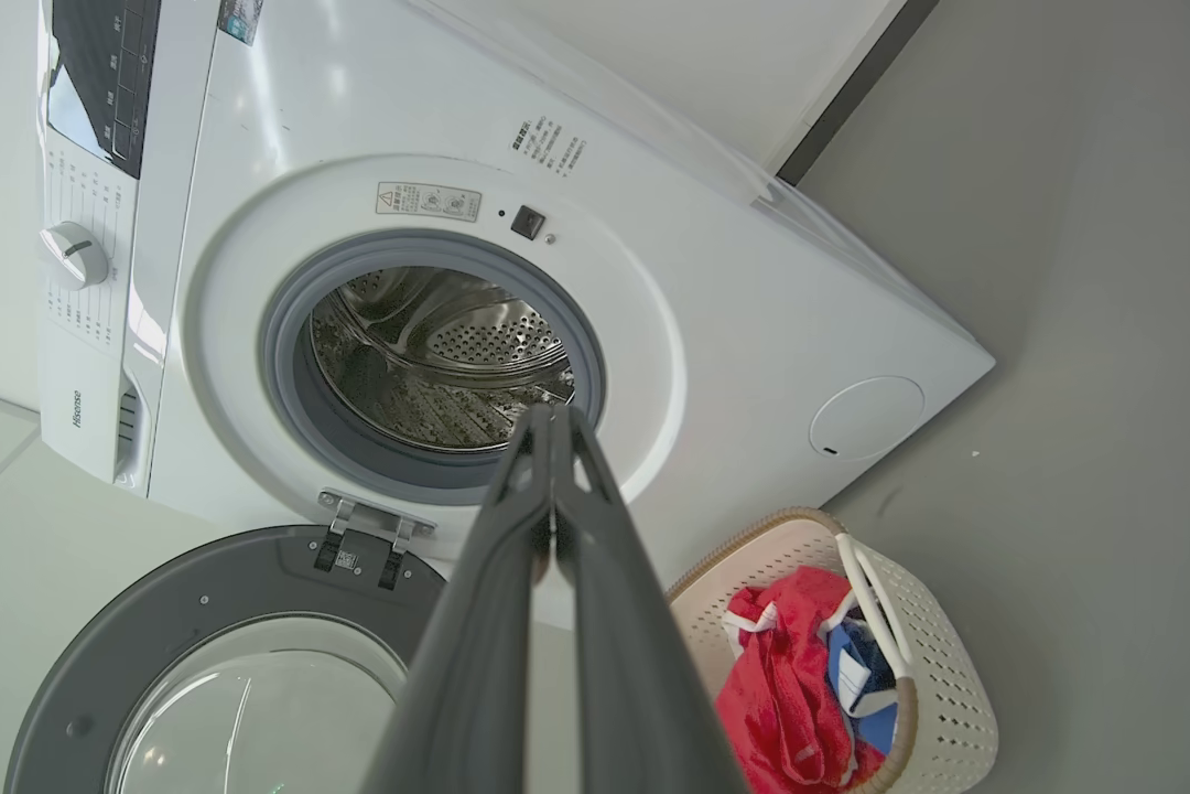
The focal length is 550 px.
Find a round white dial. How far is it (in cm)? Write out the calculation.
Location: (76, 260)
Edges: (62, 222), (85, 287)
Size in the image = sqrt((85 - 62)^2 + (287 - 222)^2) = 69 px
Actual size ≈ 5.4 cm
Depth = focal length * actual size / size in the image = 550 * 5.4 / 69 = 43.0 cm
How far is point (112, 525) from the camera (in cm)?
109.4
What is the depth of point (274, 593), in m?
0.57
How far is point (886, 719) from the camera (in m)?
0.41
